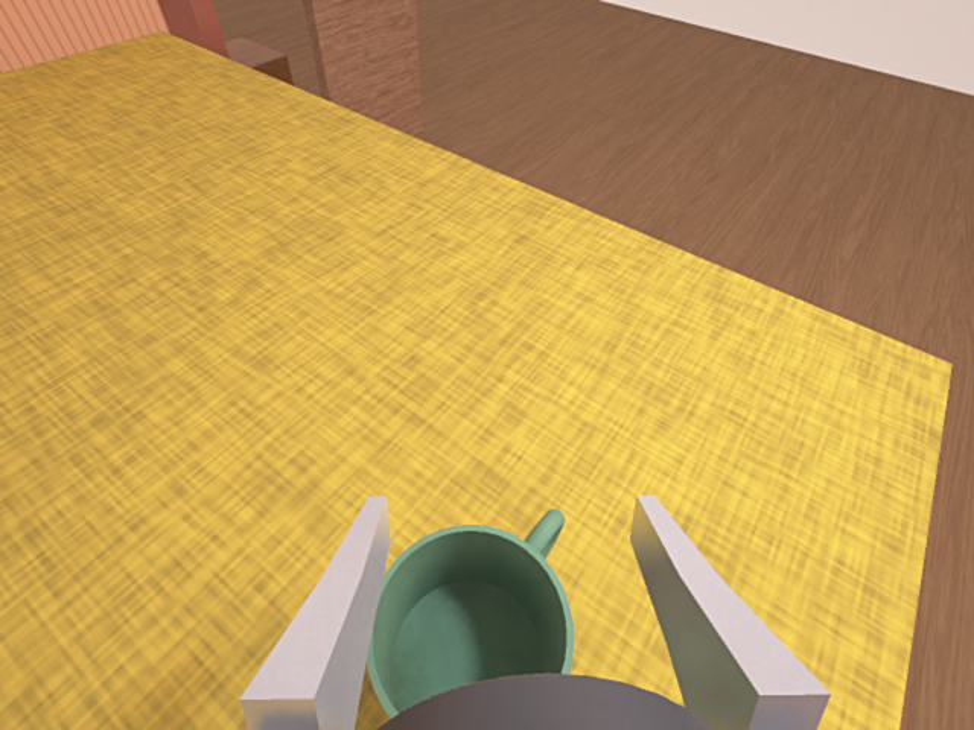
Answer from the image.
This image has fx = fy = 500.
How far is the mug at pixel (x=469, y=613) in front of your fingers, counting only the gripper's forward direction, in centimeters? 8.5
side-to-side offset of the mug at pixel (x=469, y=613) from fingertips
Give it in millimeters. left by 16
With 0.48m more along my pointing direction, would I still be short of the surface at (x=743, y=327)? No.
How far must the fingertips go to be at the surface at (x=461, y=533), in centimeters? 9.2
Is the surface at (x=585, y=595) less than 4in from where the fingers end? No.
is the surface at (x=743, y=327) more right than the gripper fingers Yes.
